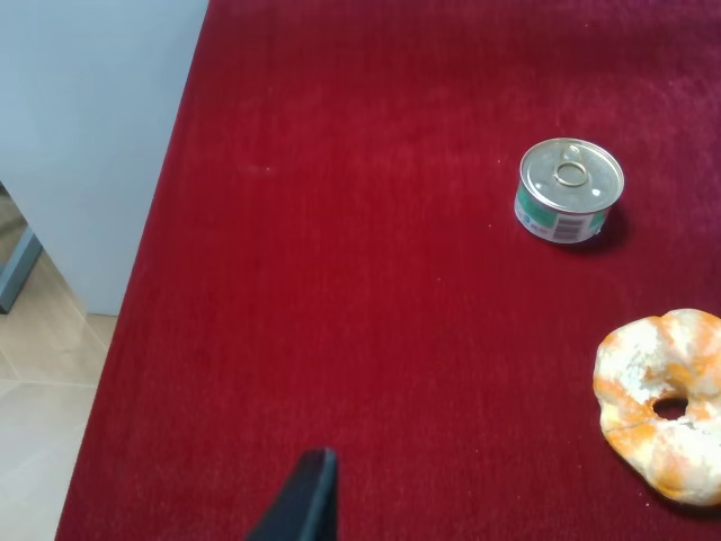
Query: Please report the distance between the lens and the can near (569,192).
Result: 0.432 m
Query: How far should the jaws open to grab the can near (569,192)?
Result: 0.059 m
